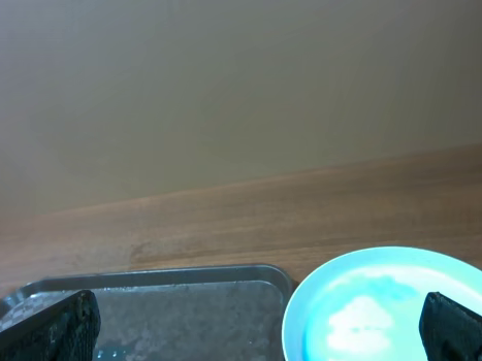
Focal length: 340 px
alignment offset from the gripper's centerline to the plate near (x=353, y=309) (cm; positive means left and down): -8.4, 15.9
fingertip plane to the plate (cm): 15.8
